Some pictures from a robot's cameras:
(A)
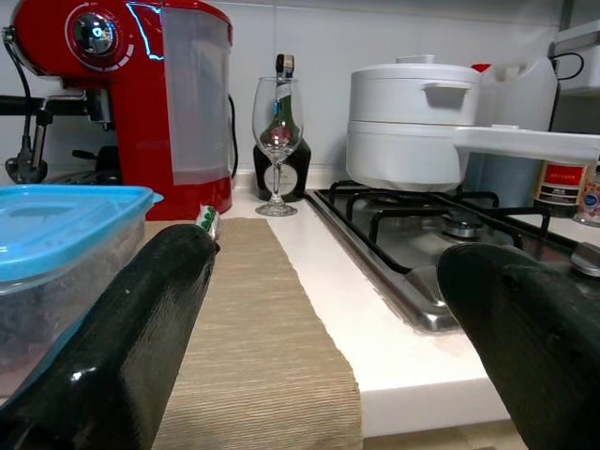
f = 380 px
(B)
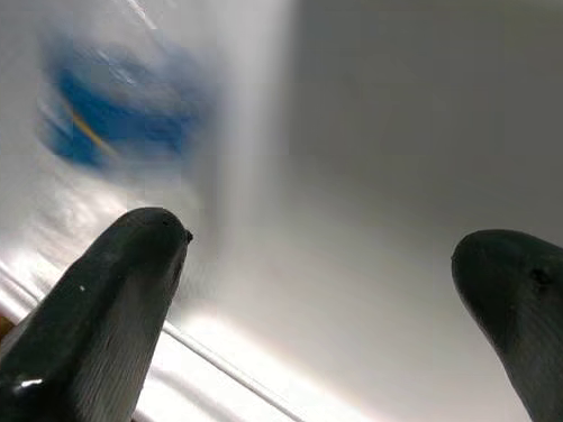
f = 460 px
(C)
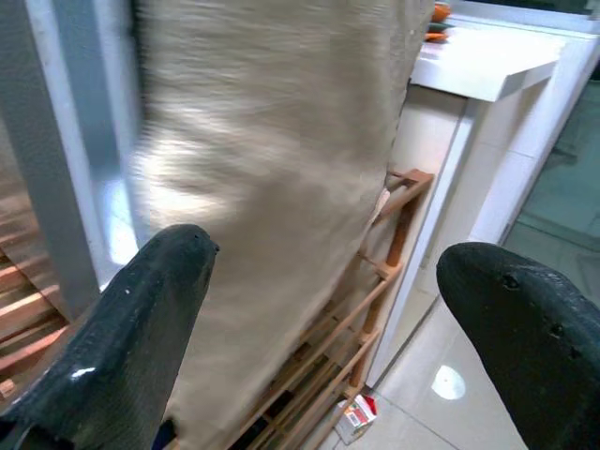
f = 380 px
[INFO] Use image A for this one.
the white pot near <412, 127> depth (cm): 50.0
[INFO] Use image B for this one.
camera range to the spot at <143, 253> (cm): 7.9
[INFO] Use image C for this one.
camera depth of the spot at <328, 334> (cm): 55.8
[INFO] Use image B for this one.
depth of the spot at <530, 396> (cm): 7.9
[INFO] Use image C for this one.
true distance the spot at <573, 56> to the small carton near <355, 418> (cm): 92.3
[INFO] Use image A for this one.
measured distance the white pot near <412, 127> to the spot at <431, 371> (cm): 35.5
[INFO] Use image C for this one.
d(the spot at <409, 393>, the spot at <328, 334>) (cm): 50.5
